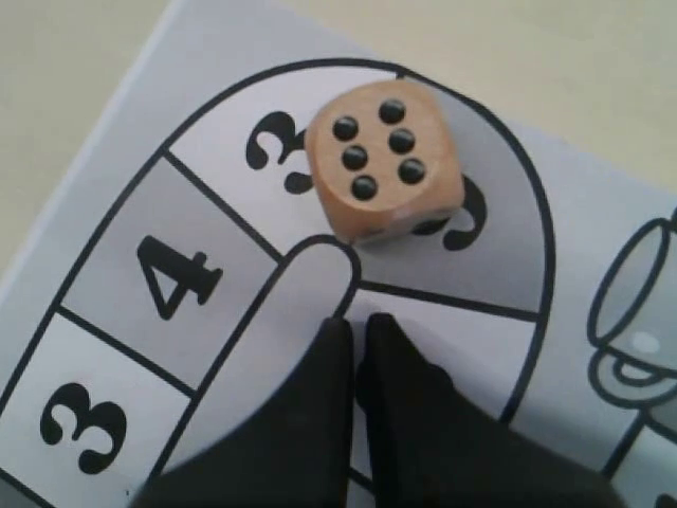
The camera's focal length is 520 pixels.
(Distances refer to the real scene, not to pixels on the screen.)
Q: Say how far the point at 304,233 is from the point at 313,62. Use a full sentence.
A: Going straight from the point at 304,233 to the point at 313,62 covers 47 millimetres.
Q: Range to the point at 272,125? Use a full sentence.
A: From the lens, the point at 272,125 is about 142 millimetres away.
Q: How far off is the point at 288,239 from whoever took this picture? Use a full sentence.
A: From where the picture was taken, the point at 288,239 is about 137 millimetres away.
Q: Report the depth value at the point at 435,251. Use a full sentence.
A: The point at 435,251 is at a depth of 130 millimetres.
Q: Give the depth of the point at 289,88 relative to the camera. Use a full sentence.
A: The camera is separated from the point at 289,88 by 142 millimetres.
Q: What is the depth value of the point at 66,265? Use a full sentence.
A: Along the camera's viewing axis, the point at 66,265 is 145 millimetres out.
Q: Kindly provide the distance between the point at 435,251 and the point at 289,88. Use a full sentence.
A: The point at 435,251 and the point at 289,88 sit about 59 millimetres from each other.
